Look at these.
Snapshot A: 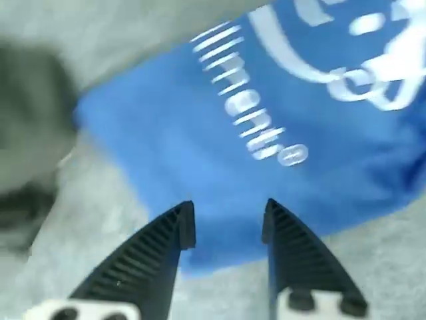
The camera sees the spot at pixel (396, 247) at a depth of 9 inches.
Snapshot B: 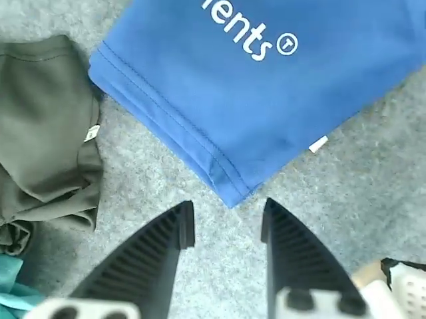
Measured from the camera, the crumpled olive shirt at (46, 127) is 7 inches away.
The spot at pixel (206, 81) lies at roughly 8 inches from the camera.
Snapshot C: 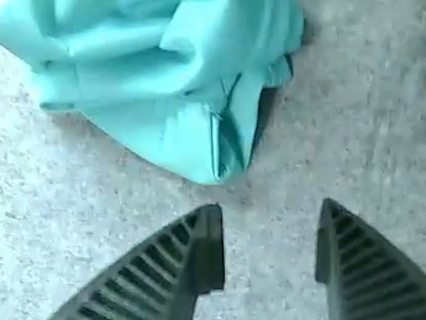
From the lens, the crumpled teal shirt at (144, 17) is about 12 inches away.
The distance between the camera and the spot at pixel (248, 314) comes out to 12 inches.
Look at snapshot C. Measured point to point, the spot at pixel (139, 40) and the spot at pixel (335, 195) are 5 inches apart.
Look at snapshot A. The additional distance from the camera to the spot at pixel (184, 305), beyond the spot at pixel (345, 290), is 6 inches.
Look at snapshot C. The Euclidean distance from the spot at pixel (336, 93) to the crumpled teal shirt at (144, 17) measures 4 inches.
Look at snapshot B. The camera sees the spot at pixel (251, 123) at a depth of 8 inches.
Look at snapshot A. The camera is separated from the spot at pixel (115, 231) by 9 inches.
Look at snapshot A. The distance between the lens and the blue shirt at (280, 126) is 8 inches.
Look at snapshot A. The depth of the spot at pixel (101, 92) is 7 inches.
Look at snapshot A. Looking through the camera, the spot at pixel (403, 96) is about 7 inches away.
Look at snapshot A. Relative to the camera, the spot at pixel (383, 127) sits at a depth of 7 inches.
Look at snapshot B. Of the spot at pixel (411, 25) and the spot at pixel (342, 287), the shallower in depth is the spot at pixel (342, 287).
